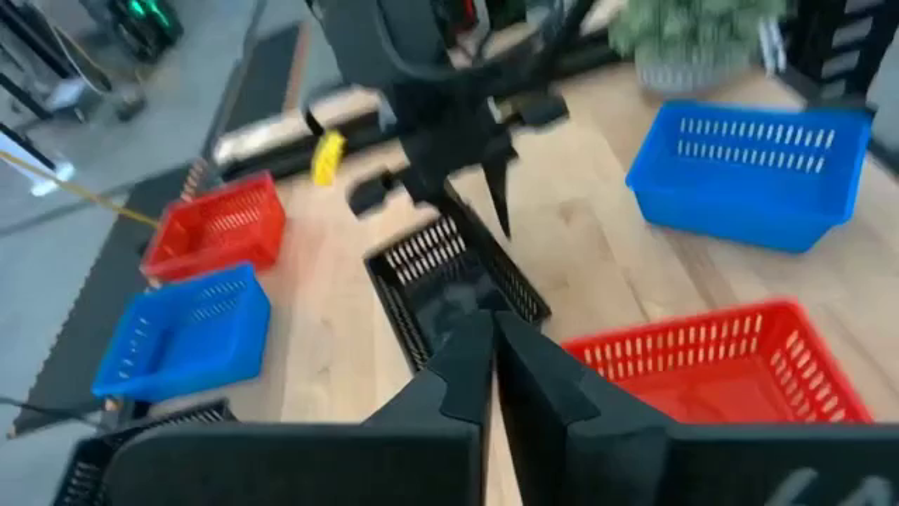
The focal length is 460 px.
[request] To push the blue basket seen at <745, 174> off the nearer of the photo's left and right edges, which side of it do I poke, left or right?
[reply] left
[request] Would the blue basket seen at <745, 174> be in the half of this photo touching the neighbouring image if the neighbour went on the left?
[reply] no
